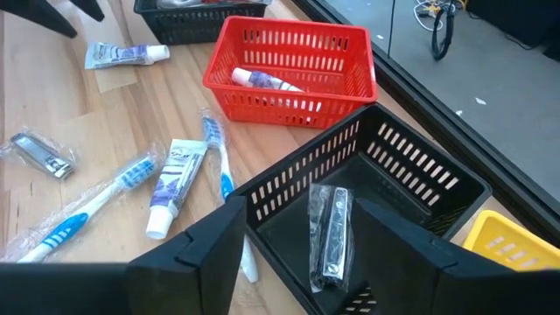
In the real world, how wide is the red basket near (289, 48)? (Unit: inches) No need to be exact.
Roughly 6 in

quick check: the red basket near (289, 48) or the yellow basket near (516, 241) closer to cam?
The yellow basket

